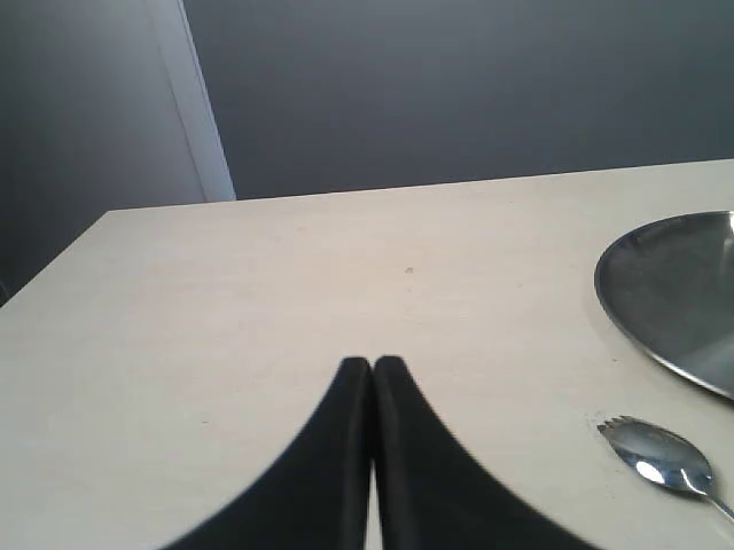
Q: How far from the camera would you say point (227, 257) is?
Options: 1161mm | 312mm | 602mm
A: 602mm
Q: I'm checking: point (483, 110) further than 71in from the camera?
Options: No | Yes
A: No
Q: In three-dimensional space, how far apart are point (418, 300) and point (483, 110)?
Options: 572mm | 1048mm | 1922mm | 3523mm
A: 572mm
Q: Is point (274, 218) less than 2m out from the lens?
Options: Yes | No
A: Yes
